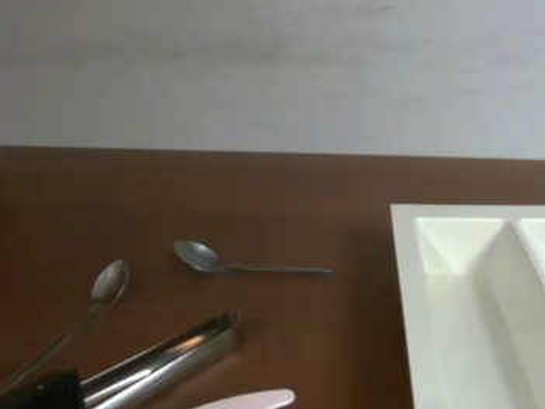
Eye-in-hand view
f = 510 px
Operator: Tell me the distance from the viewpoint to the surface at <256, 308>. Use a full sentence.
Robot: Measured from the camera, the surface at <256, 308> is 38.3 centimeters away.
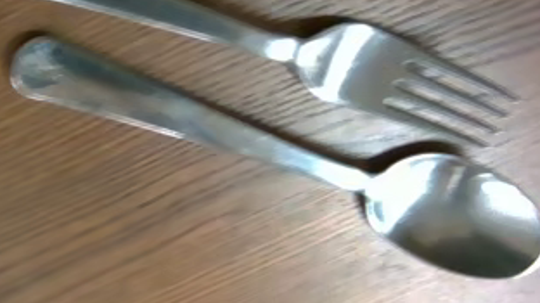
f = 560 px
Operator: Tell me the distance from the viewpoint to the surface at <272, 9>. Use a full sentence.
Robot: Measured from the camera, the surface at <272, 9> is 16.7 centimeters away.
